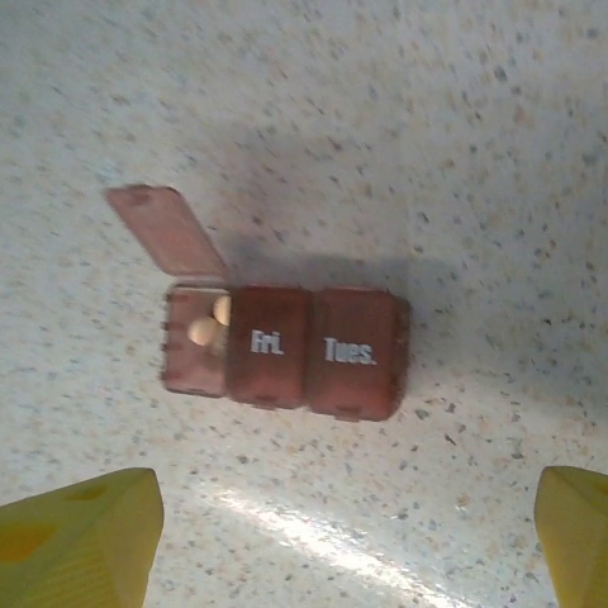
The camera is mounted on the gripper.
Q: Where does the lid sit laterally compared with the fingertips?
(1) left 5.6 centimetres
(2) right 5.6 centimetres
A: 1
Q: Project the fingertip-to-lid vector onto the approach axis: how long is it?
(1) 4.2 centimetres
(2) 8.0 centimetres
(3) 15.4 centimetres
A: 2
